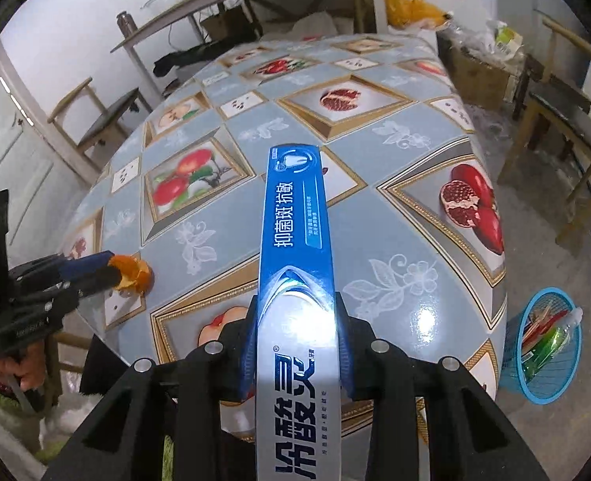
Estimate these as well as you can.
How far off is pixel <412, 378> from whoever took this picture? 6.0 centimeters
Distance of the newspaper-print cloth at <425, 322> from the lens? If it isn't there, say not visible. not visible
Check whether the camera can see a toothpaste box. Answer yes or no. yes
